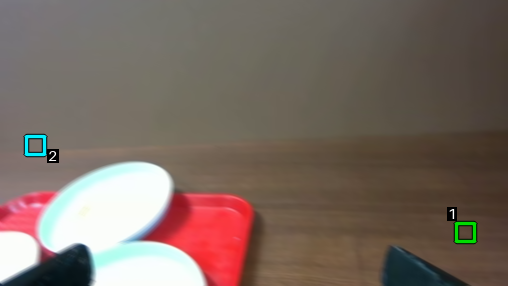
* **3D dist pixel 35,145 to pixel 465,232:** 840 mm.
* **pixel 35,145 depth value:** 690 mm.
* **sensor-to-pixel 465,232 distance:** 353 mm.
